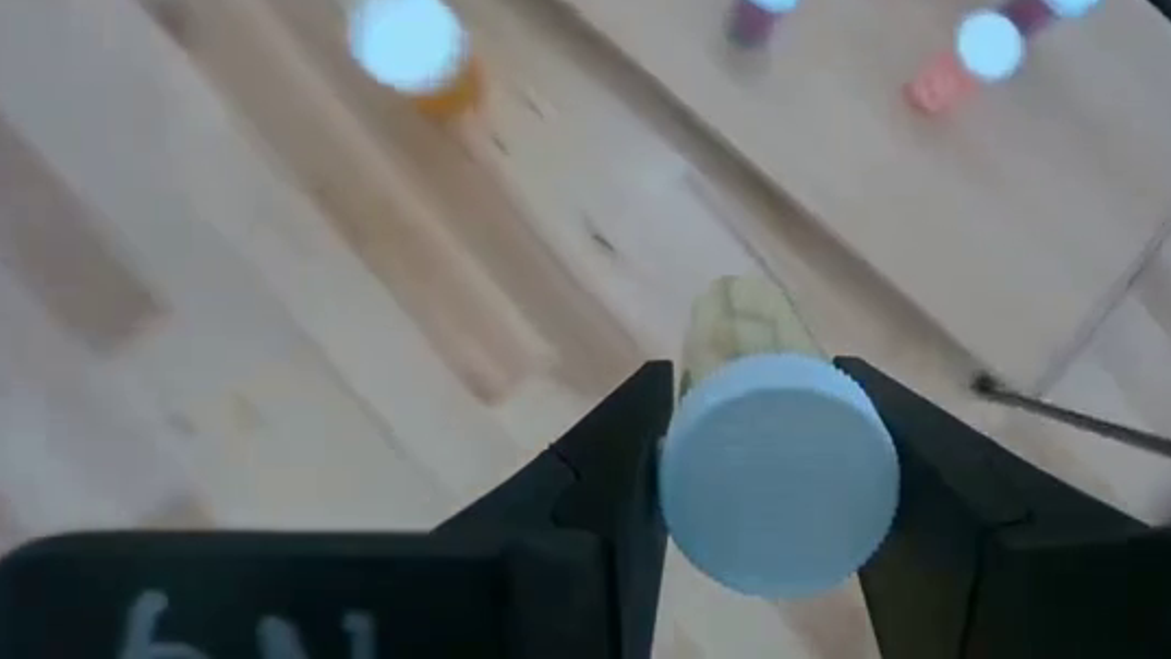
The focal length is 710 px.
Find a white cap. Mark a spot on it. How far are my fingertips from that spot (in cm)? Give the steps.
Where the fingertips would meet: at (749, 391), depth ~ 10.9 cm
White cap: at (777, 459), depth ~ 7.8 cm
Forward = object depth - fingertip depth = 7.8 - 10.9 = -3.1 cm
Right of the fingertips ~ 0.0 cm
Down from the fingertips ~ 0.2 cm
Straight-line distance = sqrt(forward**2 + right**2 + down**2) = sqrt((-3.1)**2 + 0.0**2 + 0.2**2) = 3.1 cm
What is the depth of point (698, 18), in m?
0.340
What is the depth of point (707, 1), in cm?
34.1
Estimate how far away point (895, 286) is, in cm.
34.0
